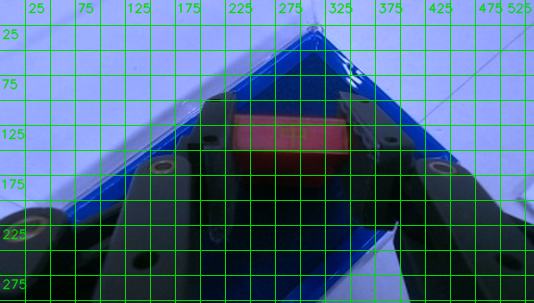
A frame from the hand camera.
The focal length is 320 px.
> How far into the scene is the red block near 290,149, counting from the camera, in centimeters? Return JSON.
{"estimate_cm": 9.5}
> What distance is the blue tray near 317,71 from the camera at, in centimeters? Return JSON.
{"estimate_cm": 13.7}
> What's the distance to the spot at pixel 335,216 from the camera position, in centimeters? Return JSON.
{"estimate_cm": 11.8}
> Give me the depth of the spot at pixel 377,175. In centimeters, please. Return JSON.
{"estimate_cm": 8.2}
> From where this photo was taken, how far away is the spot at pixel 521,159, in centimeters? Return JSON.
{"estimate_cm": 14.1}
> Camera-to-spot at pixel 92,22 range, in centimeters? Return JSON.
{"estimate_cm": 16.2}
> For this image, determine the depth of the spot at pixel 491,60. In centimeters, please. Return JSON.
{"estimate_cm": 15.8}
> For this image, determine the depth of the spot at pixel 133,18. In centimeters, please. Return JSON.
{"estimate_cm": 16.3}
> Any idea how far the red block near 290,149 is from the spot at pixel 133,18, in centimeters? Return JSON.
{"estimate_cm": 12.3}
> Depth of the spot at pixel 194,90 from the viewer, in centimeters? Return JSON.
{"estimate_cm": 15.0}
